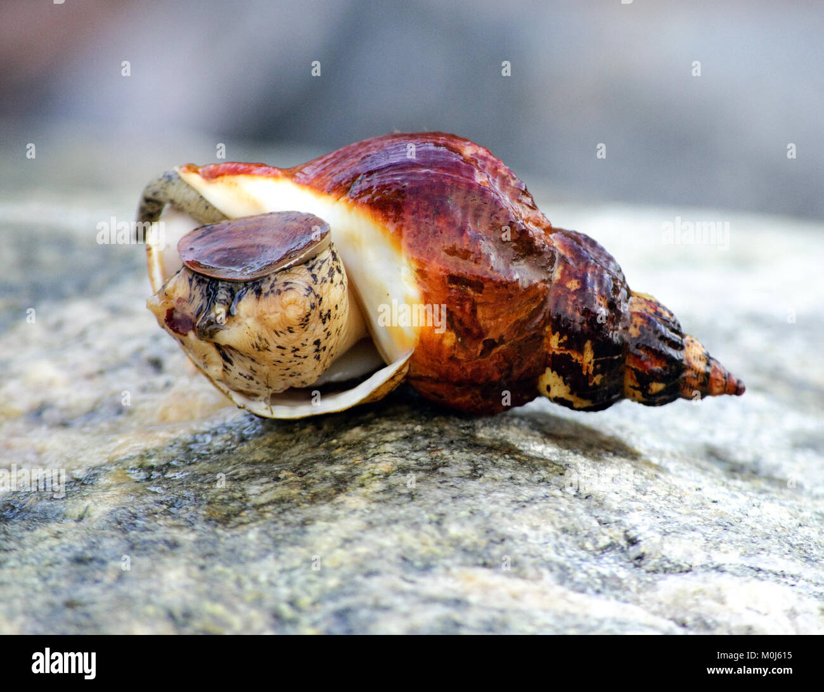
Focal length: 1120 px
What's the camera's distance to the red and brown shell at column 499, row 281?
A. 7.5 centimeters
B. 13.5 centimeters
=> B.
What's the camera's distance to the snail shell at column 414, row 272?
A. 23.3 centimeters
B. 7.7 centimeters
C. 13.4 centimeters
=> C.
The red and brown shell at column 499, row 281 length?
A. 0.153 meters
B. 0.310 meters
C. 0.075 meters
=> C.
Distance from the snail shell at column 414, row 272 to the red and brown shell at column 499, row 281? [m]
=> 0.010 meters
